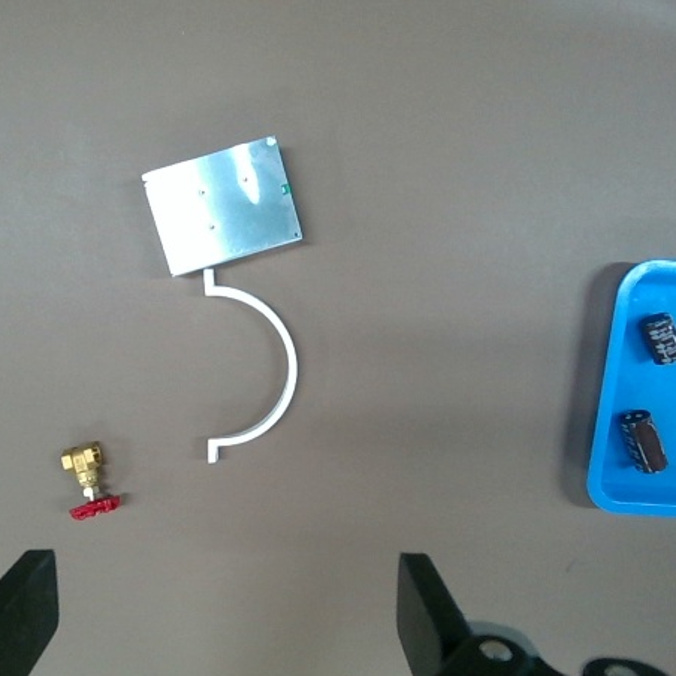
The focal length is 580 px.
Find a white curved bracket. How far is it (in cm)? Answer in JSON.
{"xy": [214, 290], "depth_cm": 57.6}
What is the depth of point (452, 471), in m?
0.626
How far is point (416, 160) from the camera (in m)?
0.576
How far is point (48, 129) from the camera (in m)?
0.570
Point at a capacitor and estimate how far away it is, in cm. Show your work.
Location: (639, 432)
Edge pixels: (630, 411), (654, 471)
Span in the image = √((654 - 630)² + (471 - 411)²) = 65 px
Real span ≈ 6.6 cm
Depth = focal length × real span / span in the image = 580 × 6.6 / 65 = 58.9 cm
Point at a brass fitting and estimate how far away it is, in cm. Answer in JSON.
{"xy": [81, 459], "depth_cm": 60.0}
